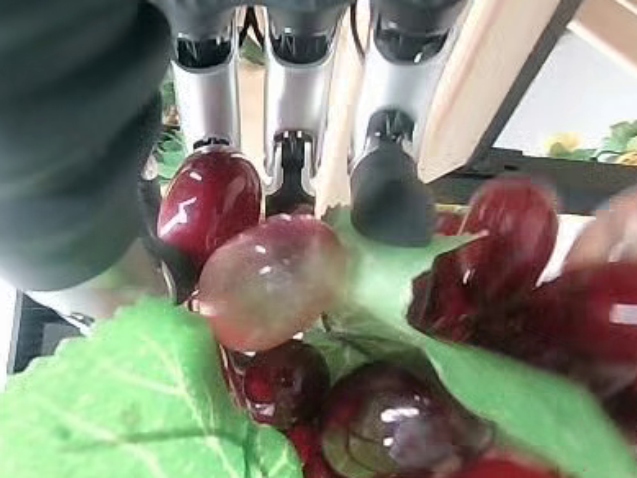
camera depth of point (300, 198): 16.4 cm.
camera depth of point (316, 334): 10.7 cm.
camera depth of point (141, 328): 7.7 cm.
